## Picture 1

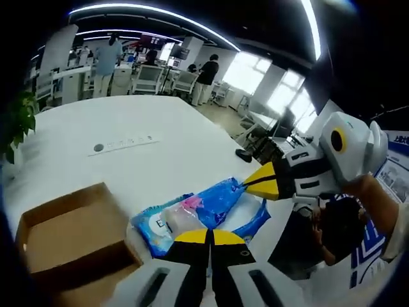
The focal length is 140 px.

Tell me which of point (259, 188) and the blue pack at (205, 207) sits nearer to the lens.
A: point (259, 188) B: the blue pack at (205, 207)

B: the blue pack at (205, 207)

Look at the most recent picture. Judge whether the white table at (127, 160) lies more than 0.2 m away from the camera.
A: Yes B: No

A: Yes

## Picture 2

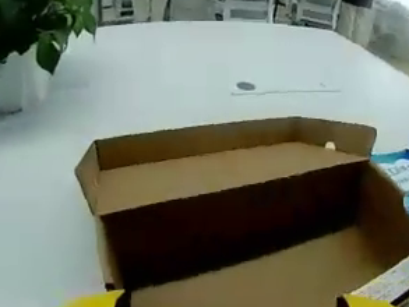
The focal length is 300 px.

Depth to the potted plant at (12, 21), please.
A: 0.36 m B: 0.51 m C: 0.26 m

A: 0.36 m

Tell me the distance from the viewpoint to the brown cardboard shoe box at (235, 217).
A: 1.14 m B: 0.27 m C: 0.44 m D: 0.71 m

B: 0.27 m

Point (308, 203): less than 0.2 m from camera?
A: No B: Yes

A: No

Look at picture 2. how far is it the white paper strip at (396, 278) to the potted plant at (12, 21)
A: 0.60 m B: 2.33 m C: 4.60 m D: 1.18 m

A: 0.60 m

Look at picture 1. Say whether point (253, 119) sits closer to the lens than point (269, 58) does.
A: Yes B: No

A: Yes

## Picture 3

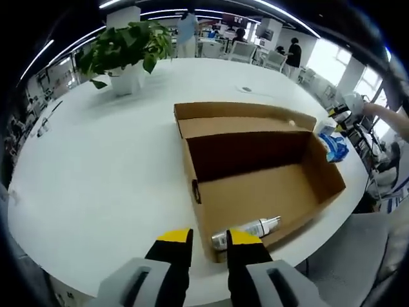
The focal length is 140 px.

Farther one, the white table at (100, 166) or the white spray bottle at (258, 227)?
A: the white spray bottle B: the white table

B: the white table

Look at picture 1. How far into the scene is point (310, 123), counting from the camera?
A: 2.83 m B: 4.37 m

A: 2.83 m

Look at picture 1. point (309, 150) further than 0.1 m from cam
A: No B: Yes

B: Yes

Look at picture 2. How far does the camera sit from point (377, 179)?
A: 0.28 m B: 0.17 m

A: 0.28 m

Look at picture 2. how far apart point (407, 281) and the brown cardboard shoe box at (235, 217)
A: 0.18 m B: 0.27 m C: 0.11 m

A: 0.18 m

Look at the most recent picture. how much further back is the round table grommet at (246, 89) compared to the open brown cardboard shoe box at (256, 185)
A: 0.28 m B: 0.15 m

A: 0.28 m

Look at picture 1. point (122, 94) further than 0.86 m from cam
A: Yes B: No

A: Yes

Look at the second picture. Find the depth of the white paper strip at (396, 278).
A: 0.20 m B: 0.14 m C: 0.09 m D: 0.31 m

A: 0.20 m

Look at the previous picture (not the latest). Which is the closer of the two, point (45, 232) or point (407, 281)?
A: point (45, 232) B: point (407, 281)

B: point (407, 281)

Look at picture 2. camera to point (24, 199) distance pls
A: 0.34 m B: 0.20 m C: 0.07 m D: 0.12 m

A: 0.34 m

